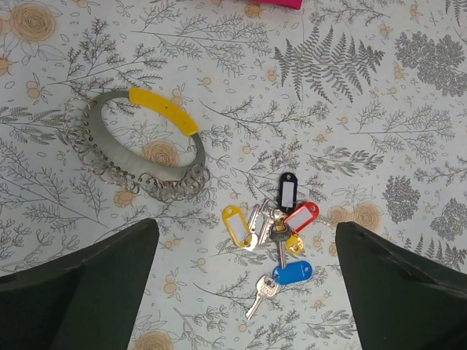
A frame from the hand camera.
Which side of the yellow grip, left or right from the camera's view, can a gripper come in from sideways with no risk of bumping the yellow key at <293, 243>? left
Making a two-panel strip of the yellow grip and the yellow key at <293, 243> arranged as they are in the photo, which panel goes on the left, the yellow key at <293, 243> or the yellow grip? the yellow grip
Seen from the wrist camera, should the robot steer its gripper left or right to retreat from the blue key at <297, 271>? left
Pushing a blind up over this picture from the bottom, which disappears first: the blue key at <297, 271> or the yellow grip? the blue key
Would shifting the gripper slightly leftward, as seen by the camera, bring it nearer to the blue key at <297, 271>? no
